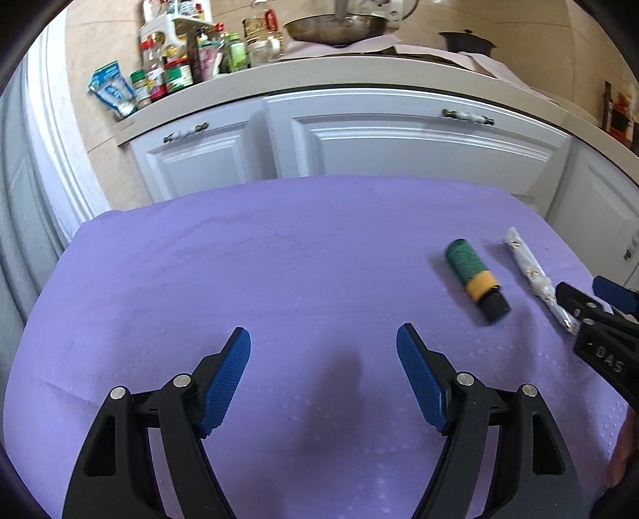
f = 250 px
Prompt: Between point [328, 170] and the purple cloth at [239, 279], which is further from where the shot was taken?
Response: That would be point [328, 170].

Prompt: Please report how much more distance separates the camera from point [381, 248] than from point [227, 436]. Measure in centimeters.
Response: Looks like 9.6 cm.

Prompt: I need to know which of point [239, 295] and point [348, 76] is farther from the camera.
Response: It's point [348, 76].

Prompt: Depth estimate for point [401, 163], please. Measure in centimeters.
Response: I'd estimate 45.2 cm.

